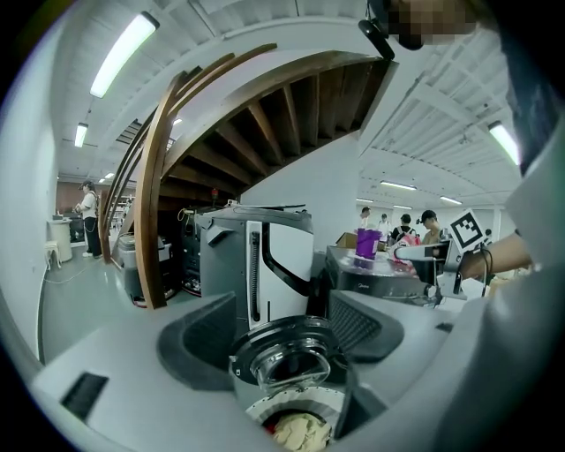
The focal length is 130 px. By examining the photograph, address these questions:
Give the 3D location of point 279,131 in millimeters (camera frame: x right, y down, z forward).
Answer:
(-22, -994, 1187)

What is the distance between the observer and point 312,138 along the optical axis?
1.46 meters

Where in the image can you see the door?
(287, 357)

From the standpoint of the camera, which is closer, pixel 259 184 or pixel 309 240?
pixel 309 240

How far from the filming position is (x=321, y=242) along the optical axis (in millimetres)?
1834

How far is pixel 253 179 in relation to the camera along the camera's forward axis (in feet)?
6.21

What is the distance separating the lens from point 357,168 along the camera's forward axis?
167.7 cm

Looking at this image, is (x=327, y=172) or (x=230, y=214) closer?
(x=230, y=214)

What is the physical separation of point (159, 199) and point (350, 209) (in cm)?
236.2

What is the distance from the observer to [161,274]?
1.09 metres

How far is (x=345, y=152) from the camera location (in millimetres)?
1659

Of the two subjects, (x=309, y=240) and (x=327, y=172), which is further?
(x=327, y=172)

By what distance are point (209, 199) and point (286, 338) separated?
1747mm

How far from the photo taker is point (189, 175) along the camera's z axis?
3.482ft

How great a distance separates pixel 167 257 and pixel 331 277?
5.287 feet

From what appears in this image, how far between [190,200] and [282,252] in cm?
150.0

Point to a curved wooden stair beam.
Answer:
(154, 194)

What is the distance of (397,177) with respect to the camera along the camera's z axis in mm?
2861

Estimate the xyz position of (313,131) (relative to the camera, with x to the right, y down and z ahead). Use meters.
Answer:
(0.377, -1.121, 1.332)
